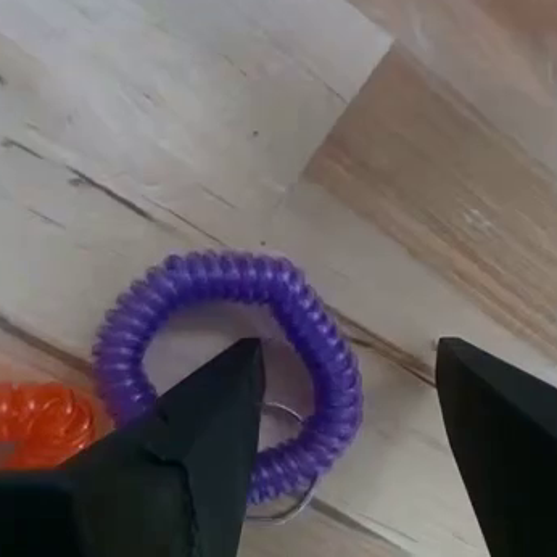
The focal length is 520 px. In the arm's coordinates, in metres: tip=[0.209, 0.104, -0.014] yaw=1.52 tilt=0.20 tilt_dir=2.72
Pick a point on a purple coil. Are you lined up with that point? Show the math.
Purple coil: at (256, 280)
Spot straight below the gripper: (359, 354)
Offset right in the picture: about -0.021 m
Offset up in the picture: about 0.017 m
Picture right, in the arm's axes = (cos(yaw), sin(yaw)) = (cos(1.52), sin(1.52)) = (0.051, 0.999)
Picture up, in the arm's axes = (-sin(yaw), cos(yaw)) = (-0.999, 0.051)
Move = offset right * picture right + offset up * picture up = -0.021 * (0.051, 0.999) + 0.017 * (-0.999, 0.051) = (-0.018, -0.020) m
New position = tip + move = (0.209, 0.104) + (-0.018, -0.020) = (0.191, 0.084) m
Length of the move = sqrt((-0.018)^2 + (-0.020)^2) = 0.027 m
Lined up (within 0.02 m)? 0.027 >= 0.02, so no
